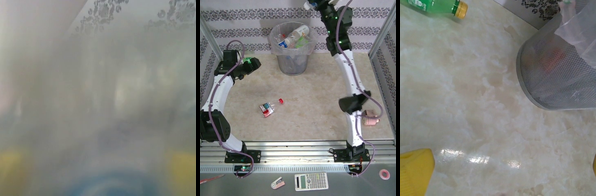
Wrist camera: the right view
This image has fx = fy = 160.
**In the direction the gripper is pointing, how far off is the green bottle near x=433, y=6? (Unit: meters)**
0.255 meters

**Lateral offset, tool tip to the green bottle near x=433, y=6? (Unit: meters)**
left: 0.142 meters

